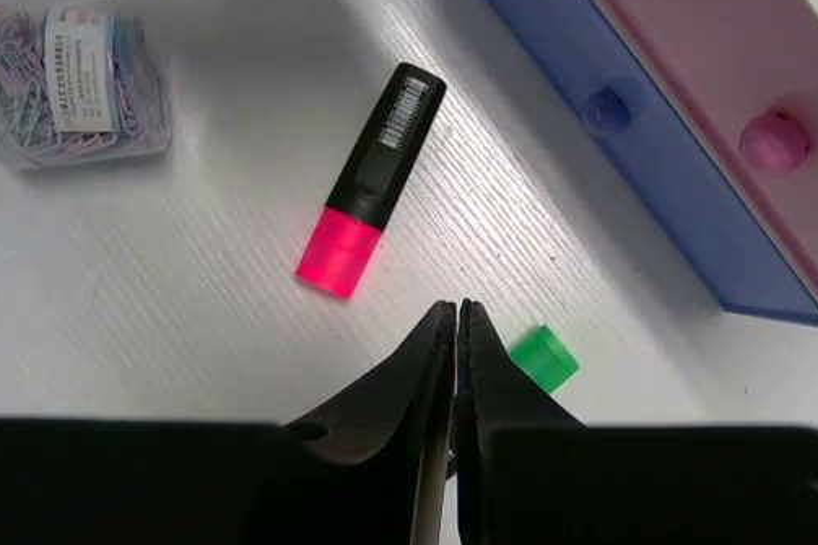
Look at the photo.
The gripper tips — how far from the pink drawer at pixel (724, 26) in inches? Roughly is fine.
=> Approx. 4 inches.
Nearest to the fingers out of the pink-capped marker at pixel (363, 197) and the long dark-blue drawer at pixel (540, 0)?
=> The pink-capped marker.
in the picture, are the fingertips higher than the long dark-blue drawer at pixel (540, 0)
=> No.
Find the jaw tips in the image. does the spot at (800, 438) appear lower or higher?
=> Lower.
